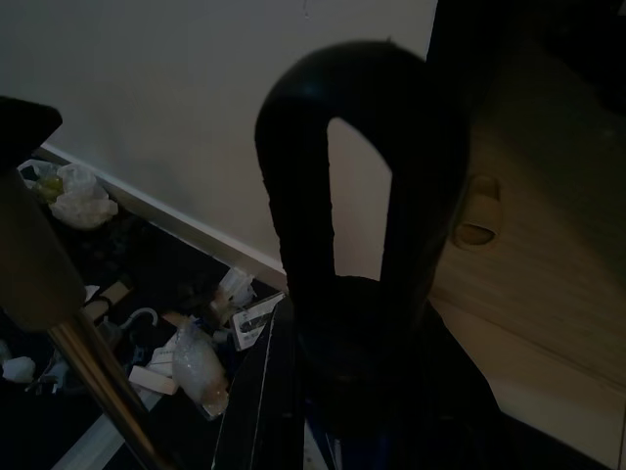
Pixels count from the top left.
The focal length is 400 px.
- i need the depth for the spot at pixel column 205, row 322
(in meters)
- Roughly 0.756 m.
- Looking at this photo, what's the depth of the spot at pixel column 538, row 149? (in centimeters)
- 81.2 cm from the camera.
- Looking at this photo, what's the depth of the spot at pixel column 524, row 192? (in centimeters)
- About 83.2 cm from the camera.
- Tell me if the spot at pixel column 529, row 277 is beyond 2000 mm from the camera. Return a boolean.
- false
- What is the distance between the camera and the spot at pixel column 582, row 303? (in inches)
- Depth: 32.1 in.
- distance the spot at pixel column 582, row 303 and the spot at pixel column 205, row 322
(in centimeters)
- Around 77.0 cm.
